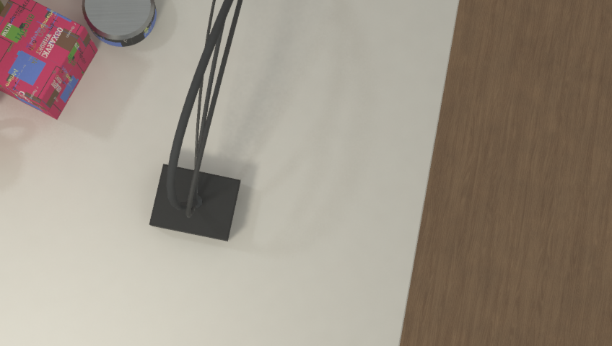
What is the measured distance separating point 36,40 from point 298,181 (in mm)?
341

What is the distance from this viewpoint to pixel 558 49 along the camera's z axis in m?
1.919

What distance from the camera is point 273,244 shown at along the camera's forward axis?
877 millimetres

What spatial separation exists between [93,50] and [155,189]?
18.3cm

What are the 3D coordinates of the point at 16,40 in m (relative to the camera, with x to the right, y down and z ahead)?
(-0.317, -0.146, 0.792)

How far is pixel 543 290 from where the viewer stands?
1822 millimetres

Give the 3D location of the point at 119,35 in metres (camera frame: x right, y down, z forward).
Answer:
(-0.221, -0.163, 0.856)

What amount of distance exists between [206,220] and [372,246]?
0.208 metres

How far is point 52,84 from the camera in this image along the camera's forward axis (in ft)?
2.607

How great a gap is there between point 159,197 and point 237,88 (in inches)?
6.66

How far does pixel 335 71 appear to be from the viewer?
3.005 ft

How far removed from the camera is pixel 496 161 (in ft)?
6.090

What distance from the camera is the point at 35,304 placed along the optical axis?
0.837m

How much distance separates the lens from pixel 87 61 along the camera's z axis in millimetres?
870

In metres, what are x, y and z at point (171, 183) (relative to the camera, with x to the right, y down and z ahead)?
(-0.137, 0.011, 0.737)

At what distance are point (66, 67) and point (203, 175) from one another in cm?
19.6

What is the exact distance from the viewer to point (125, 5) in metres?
0.862

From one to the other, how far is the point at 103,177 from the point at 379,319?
0.375 metres
